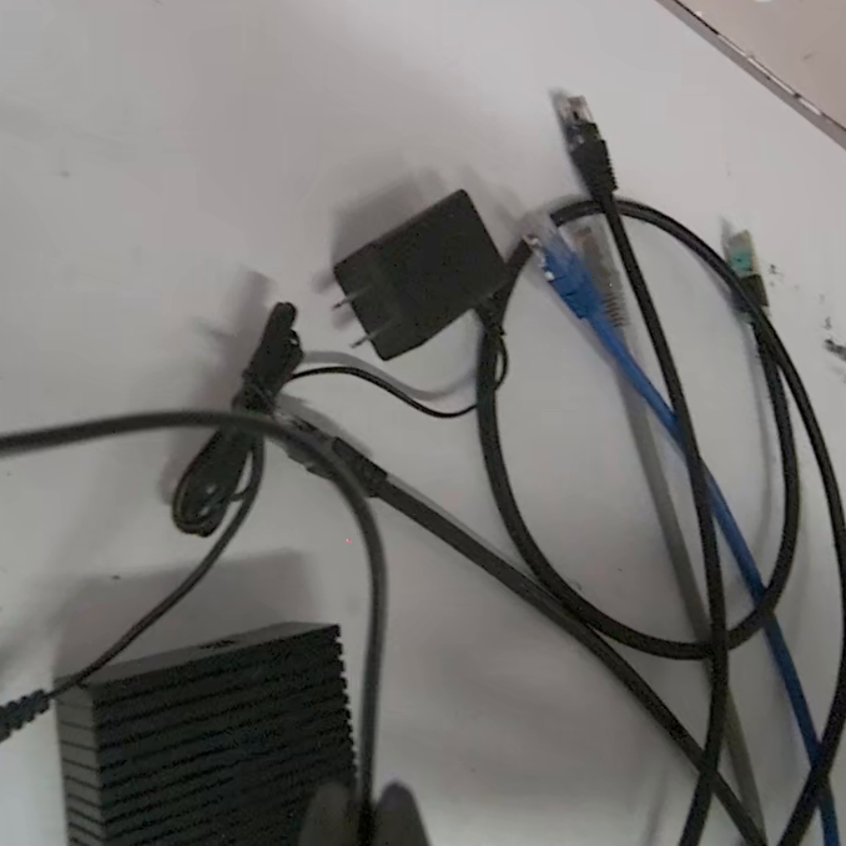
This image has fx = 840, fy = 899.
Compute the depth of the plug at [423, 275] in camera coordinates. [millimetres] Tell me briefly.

The plug at [423, 275] sits 270 millimetres from the camera.

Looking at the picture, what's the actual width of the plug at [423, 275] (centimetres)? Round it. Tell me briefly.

The plug at [423, 275] is roughly 3 centimetres across.

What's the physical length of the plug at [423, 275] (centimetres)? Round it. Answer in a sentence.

Based on the photo, the length of the plug at [423, 275] is estimated at 5 centimetres.

